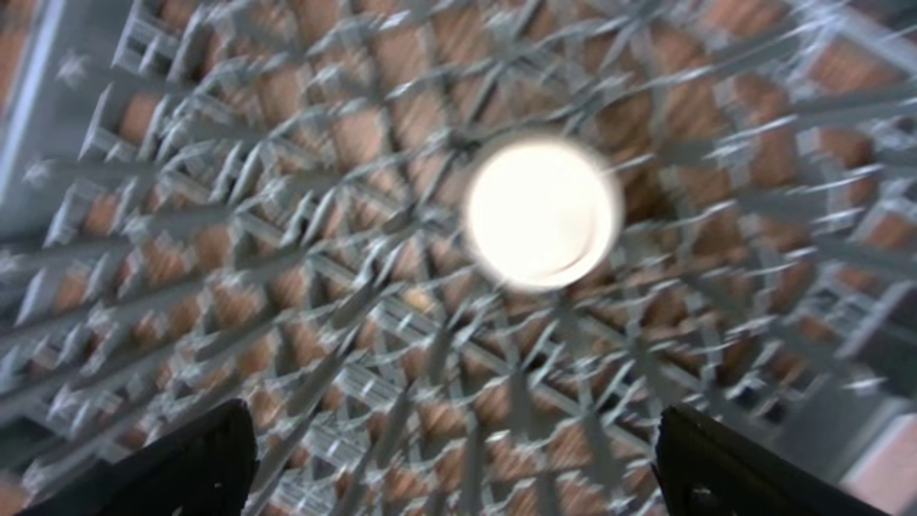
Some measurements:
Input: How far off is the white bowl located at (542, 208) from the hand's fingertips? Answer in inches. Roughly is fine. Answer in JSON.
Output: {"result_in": 4}
